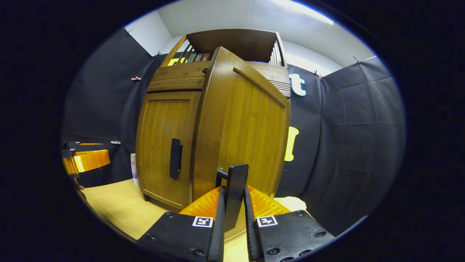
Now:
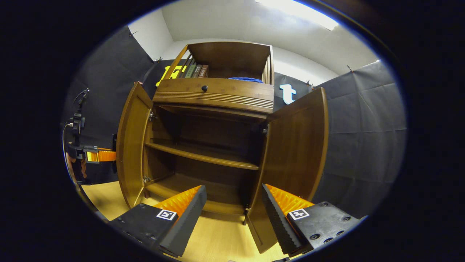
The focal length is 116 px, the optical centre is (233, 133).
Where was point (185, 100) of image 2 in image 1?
[183, 86]
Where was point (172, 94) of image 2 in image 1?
[169, 81]
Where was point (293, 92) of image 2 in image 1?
[302, 82]
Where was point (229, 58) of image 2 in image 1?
[232, 45]
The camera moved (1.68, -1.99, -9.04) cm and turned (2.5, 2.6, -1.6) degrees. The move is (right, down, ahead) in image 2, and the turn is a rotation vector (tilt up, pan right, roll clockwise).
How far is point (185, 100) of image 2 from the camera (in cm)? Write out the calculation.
In image 1: (183, 86)
Lens distortion: too large to triangulate
Depth ≈ 44.1 cm
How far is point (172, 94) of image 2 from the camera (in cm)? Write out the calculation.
In image 1: (169, 81)
Lens distortion: too large to triangulate
Depth ≈ 44.8 cm
